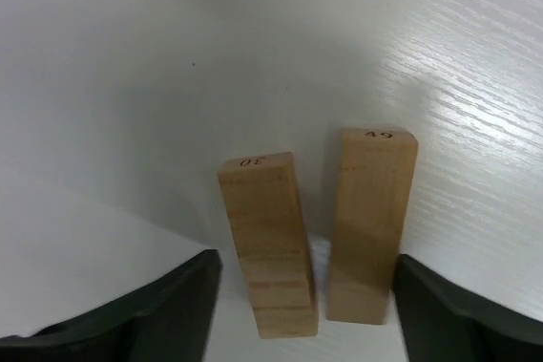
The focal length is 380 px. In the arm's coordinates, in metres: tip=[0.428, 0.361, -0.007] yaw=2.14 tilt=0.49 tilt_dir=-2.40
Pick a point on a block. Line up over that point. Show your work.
Block: at (377, 158)
Going straight down, the gripper lands at: (302, 260)
Error right in the image ~ 0.025 m
Error up in the image ~ 0.045 m
Image right, in the arm's axes = (cos(yaw), sin(yaw)) = (cos(2.14), sin(2.14)) = (-0.539, 0.842)
Image up, in the arm's axes = (-sin(yaw), cos(yaw)) = (-0.842, -0.539)
Move = error right * image right + error up * image up = 0.025 * (-0.539, 0.842) + 0.045 * (-0.842, -0.539) = (-0.051, -0.003) m
Target = tip + move = (0.428, 0.361) + (-0.051, -0.003) = (0.377, 0.358) m
Length of the move = sqrt((-0.051)**2 + (-0.003)**2) = 0.051 m
Lined up to begin with (within 0.02 m)? 0.051 >= 0.02, so no
